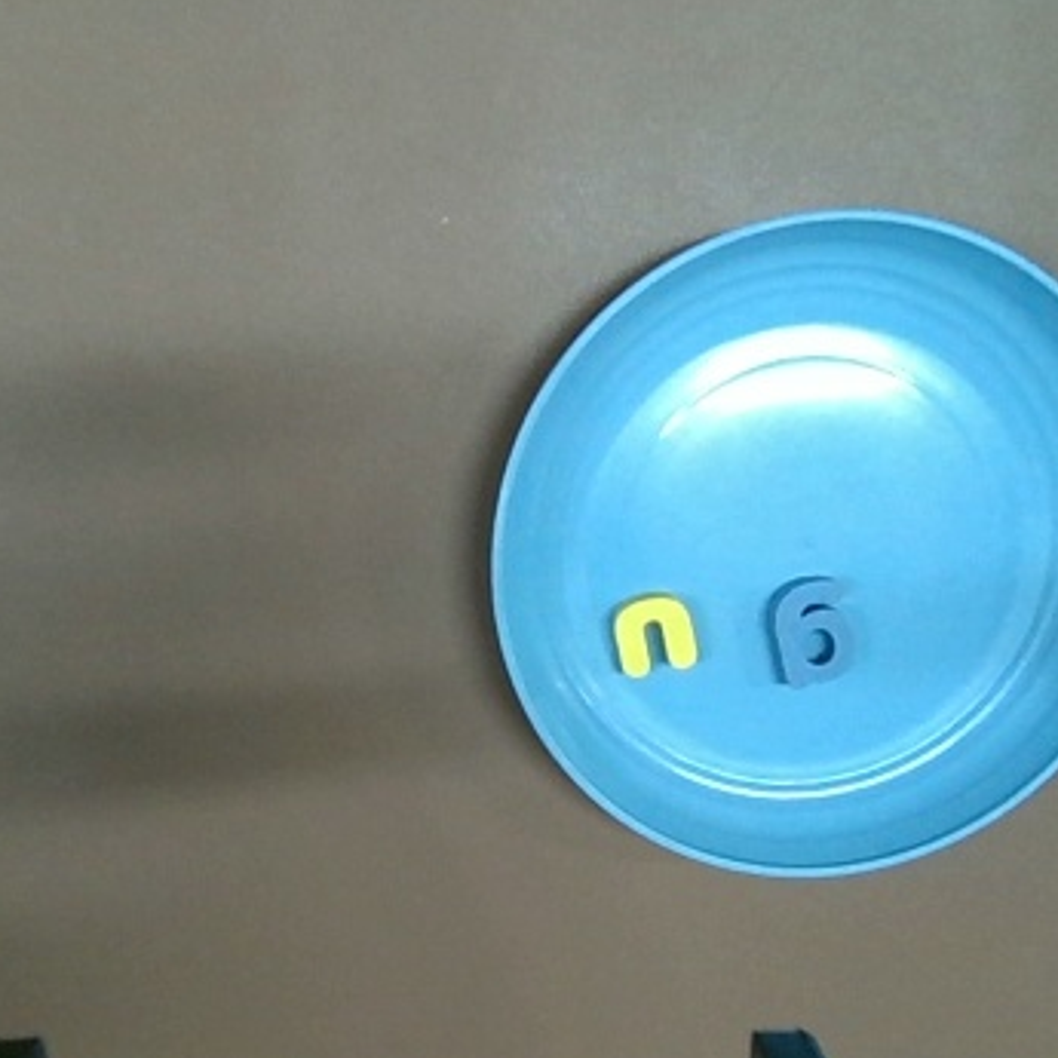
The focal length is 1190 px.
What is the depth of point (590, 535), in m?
0.360
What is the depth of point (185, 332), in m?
0.348
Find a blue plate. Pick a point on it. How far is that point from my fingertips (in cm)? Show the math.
Where the fingertips would meet: at (403, 1050), depth ≈ 16.4 cm
Blue plate: at (1028, 400), depth ≈ 35.0 cm
Ahead = object depth - fingertip depth = 35.0 - 16.4 = 18.6 cm
Right of the fingertips ≈ 17.3 cm
Down from the fingertips ≈ -12.4 cm
Total distance = √(ahead² + right² + down²) = √(18.6² + 17.3² + (-12.4)²) = 28.3 cm
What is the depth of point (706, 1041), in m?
0.410
